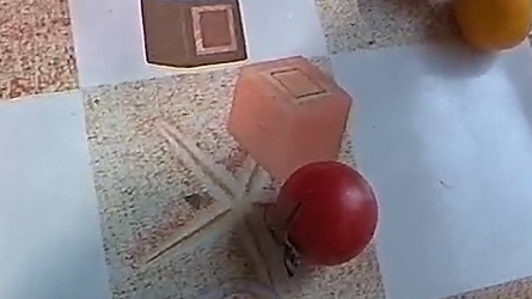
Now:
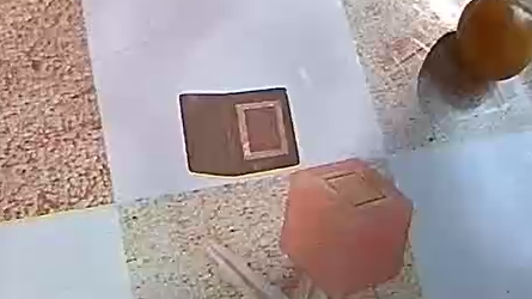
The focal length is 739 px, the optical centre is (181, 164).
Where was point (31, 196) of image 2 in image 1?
[5, 82]
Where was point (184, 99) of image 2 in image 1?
[145, 2]
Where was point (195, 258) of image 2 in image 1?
[149, 137]
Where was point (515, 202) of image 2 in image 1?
[451, 103]
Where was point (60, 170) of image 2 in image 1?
[32, 59]
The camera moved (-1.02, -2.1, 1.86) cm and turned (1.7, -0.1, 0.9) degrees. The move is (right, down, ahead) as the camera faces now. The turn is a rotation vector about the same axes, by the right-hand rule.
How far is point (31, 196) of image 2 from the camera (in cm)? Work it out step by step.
Match in image 1: (5, 82)
Lens distortion: small
Without the rotation = (5, 82) rotated by (-1.7, 0.1, -0.9) degrees = (6, 107)
Shift in y = 107 − 196 = -89 px
Pixels from centre = 107 − 164 = -57 px
Depth = (focal length × move down − pixels from centre × move ahead) ÷ shift = (739 × (-2.1) − (-57) × 1.86) ÷ (-89) = (-1551.9 − (-106.02)) ÷ (-89) = -1445.88 ÷ (-89) = 16.2 cm
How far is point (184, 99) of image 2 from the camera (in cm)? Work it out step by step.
Match in image 1: (145, 2)
Lens distortion: small
Without the rotation = (145, 2) rotated by (-1.7, 0.1, -0.9) degrees = (144, 25)
Shift in y = 25 − 99 = -74 px
Pixels from centre = 25 − 164 = -139 px
Depth = (focal length × move down − pixels from centre × move ahead) ÷ shift = (739 × (-2.1) − (-139) × 1.86) ÷ (-74) = (-1551.9 − (-258.54)) ÷ (-74) = -1293.36 ÷ (-74) = 17.5 cm
